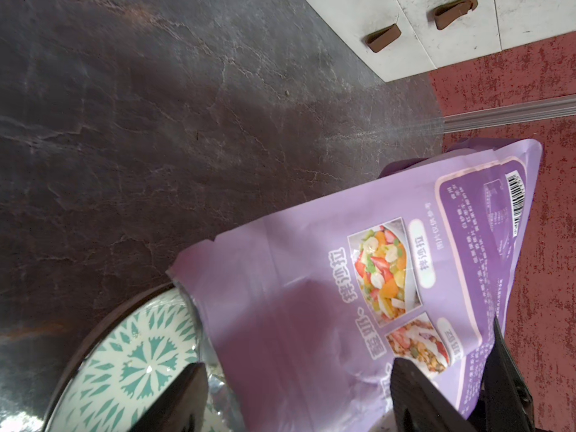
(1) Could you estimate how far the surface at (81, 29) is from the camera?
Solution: 15.0 cm
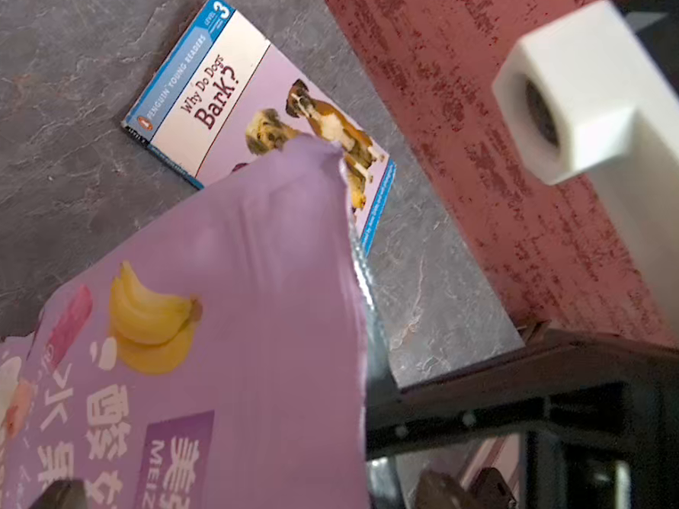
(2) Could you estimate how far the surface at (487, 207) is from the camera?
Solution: 63.0 cm
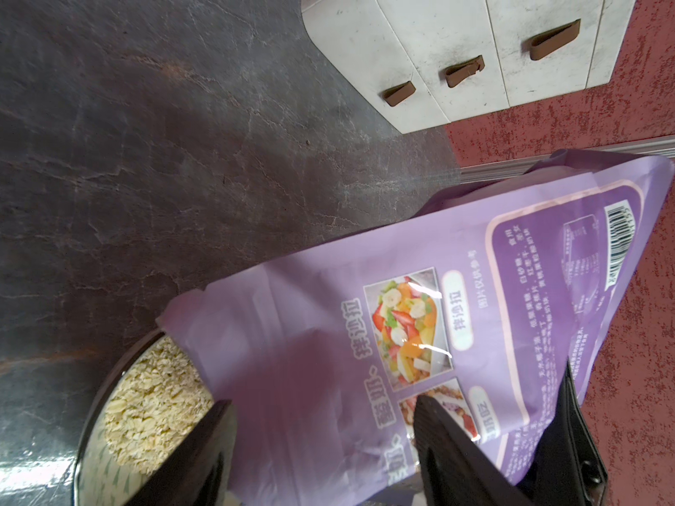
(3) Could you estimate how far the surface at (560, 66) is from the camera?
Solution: 31.4 cm
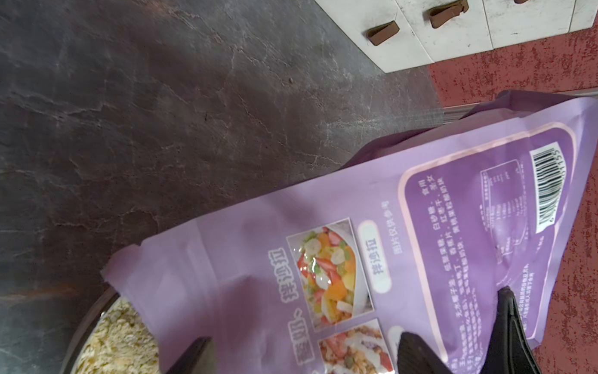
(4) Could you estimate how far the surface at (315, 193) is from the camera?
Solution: 12.1 cm
